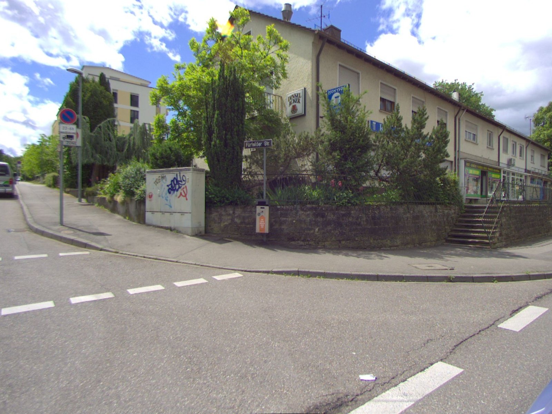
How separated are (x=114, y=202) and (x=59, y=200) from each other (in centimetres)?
704

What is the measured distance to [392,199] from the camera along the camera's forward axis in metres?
10.5

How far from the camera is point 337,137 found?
9.91 meters

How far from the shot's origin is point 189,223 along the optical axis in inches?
383

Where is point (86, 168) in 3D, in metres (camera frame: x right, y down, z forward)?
(-12.04, -2.38, 22.51)

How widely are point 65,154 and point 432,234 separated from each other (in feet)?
75.6

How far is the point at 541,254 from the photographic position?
377 inches

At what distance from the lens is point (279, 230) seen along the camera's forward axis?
9647mm

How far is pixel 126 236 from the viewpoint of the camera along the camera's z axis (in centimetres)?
884

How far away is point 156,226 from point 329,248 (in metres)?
5.15

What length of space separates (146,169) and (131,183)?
2.10 ft

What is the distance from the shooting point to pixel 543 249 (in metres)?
10.8

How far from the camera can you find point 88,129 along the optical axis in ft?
63.6

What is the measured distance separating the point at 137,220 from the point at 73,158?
13.6 metres

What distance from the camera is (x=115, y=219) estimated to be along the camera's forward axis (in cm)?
1130

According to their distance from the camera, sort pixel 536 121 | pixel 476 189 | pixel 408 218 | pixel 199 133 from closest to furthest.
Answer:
pixel 408 218, pixel 199 133, pixel 476 189, pixel 536 121

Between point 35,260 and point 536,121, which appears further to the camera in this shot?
point 536,121

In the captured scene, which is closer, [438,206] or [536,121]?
[438,206]

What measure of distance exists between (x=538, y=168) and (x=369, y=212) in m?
36.2

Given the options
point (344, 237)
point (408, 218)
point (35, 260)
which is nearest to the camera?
point (35, 260)

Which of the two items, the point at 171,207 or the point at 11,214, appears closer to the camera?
the point at 171,207

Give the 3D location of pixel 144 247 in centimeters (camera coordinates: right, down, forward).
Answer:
(-302, 90, 808)

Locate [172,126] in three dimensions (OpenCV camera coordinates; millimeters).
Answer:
(-3734, -2835, 12633)
